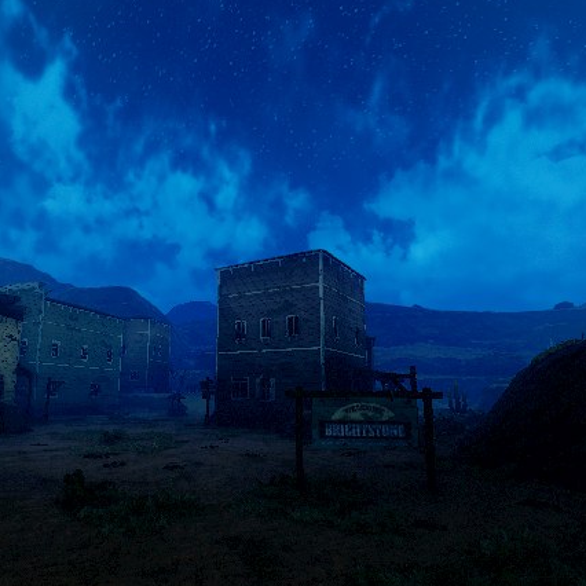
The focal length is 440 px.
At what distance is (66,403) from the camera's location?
137ft

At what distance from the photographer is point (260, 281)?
98.2 feet

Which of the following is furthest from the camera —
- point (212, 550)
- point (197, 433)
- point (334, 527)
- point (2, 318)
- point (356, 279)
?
point (356, 279)

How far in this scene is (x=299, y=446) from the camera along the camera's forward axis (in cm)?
992

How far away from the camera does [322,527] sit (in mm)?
6966

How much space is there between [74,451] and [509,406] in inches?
549

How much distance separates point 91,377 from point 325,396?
42386 millimetres

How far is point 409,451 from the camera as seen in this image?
1547 centimetres

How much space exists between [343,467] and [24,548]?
938 cm

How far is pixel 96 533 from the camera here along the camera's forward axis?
6.16m

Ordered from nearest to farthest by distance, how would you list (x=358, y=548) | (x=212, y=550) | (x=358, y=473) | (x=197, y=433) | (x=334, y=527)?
(x=212, y=550), (x=358, y=548), (x=334, y=527), (x=358, y=473), (x=197, y=433)

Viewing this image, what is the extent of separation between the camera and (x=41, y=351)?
39.4 m

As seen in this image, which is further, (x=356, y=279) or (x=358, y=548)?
(x=356, y=279)

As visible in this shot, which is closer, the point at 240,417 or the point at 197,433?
the point at 197,433

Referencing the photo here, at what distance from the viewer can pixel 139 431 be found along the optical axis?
25.2m

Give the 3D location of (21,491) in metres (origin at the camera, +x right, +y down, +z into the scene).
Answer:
(-5.79, 4.25, 8.58)

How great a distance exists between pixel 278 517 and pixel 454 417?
2161cm

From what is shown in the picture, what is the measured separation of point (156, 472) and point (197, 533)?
5531 mm

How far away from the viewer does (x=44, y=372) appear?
39455 millimetres

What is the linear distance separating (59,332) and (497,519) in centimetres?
4336

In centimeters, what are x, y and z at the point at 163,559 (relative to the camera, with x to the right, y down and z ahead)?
(-165, 338, 527)

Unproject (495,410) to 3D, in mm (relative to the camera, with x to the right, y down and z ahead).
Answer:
(6645, 3951, 15344)

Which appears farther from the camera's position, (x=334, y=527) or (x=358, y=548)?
(x=334, y=527)
